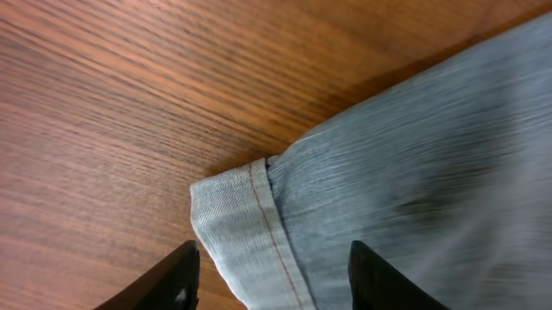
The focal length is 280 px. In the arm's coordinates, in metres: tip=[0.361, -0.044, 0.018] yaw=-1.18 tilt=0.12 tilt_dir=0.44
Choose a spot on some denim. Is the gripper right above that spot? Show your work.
Denim: at (417, 176)
Spot straight below the gripper: (274, 218)
Error right in the picture: about 0.058 m
Error up in the picture: about 0.018 m
Picture right, in the arm's axes = (cos(yaw), sin(yaw)) = (cos(-1.18), sin(-1.18)) = (0.381, -0.925)
Picture up, in the arm's axes = (-sin(yaw), cos(yaw)) = (0.925, 0.381)
Move = error right * picture right + error up * picture up = 0.058 * (0.381, -0.925) + 0.018 * (0.925, 0.381) = (0.039, -0.047) m
Target = tip + move = (0.361, -0.044) + (0.039, -0.047) = (0.400, -0.091) m
Distance to move = sqrt(0.039^2 + (-0.047)^2) = 0.061 m
Lined up (within 0.02 m)? 0.061 >= 0.02, so no
